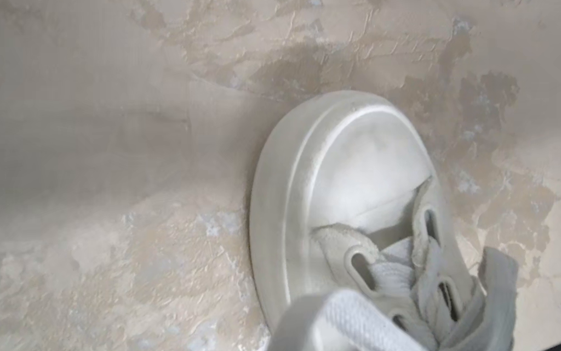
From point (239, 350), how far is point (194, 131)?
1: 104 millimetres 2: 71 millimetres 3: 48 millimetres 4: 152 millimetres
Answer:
1
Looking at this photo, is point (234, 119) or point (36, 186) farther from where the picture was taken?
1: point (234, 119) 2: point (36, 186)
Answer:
1
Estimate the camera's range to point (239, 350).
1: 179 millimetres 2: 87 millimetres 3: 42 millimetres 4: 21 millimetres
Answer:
1
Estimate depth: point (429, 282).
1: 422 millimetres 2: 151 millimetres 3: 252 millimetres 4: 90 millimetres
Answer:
2
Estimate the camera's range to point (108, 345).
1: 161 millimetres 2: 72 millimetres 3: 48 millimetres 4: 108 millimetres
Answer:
1
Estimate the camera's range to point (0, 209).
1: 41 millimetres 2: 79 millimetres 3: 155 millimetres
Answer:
3
